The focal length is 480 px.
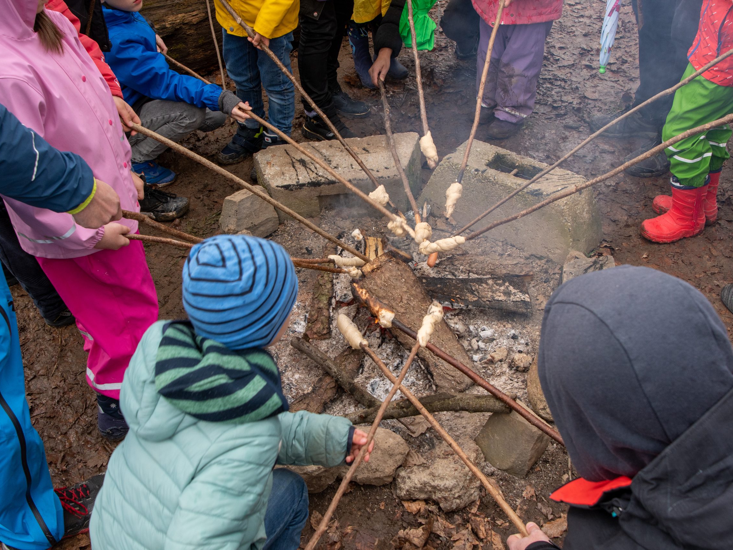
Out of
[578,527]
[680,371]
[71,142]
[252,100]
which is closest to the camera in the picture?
[680,371]

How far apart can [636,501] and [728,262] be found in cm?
322

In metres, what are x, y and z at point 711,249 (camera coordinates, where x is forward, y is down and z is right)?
(3.62, -0.19, 2.62)

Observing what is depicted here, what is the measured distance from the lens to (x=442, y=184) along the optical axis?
3.55 meters

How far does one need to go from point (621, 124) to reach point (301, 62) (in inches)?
123

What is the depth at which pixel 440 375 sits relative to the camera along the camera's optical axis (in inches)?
106

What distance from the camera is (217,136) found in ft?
16.3

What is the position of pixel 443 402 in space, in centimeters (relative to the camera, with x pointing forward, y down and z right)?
(238, 64, 38)

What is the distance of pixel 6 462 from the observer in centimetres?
194

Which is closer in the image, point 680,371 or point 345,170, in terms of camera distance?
point 680,371

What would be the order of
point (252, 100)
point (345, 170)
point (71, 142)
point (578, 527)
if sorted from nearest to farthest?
1. point (578, 527)
2. point (71, 142)
3. point (345, 170)
4. point (252, 100)

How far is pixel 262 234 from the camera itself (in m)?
3.67

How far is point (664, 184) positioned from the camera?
419cm

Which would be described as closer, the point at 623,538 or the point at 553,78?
the point at 623,538

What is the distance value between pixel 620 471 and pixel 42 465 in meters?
2.30

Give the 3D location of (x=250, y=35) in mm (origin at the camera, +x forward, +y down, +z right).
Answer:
(3140, -1577, -762)

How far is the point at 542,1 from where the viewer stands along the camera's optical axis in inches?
159

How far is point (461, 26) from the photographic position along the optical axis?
5.62m

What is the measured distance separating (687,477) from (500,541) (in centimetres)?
145

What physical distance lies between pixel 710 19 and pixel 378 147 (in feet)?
7.38

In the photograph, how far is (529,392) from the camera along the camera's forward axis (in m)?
2.55

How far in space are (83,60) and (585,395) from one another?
2501 millimetres

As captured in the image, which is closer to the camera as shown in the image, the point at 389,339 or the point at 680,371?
the point at 680,371
